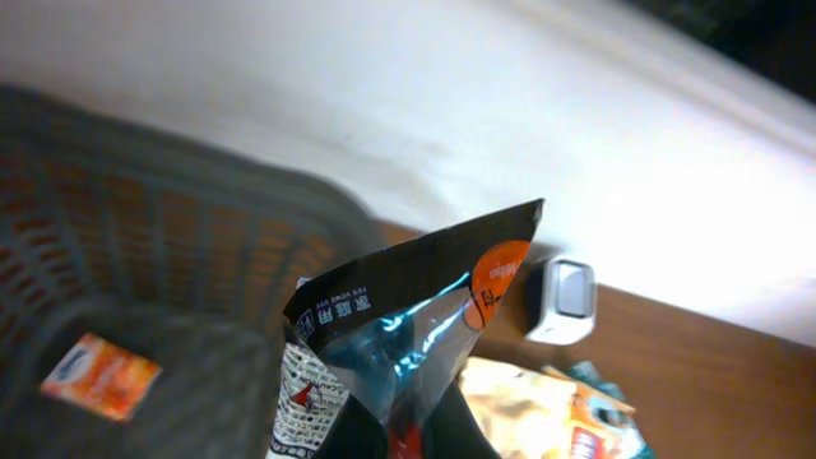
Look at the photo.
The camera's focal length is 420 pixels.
Q: Suppose the small orange packet @ [100, 378] stays put and the white barcode scanner @ [559, 301] is blown toward it. Would the white barcode scanner @ [559, 301] drift to the right in the photo?
A: No
Q: Suppose the image is a map with north at the top. Is the small orange packet @ [100, 378] north of the white barcode scanner @ [559, 301]?
A: No
Q: If the white barcode scanner @ [559, 301] and the small orange packet @ [100, 378] got mixed up and traded places, where would the white barcode scanner @ [559, 301] sit relative to the small orange packet @ [100, 378] afterward, right or left?
A: Left
Q: With a dark bar growing down from the image's top, would the small orange packet @ [100, 378] stay uncovered longer than the white barcode scanner @ [559, 301]?
A: Yes
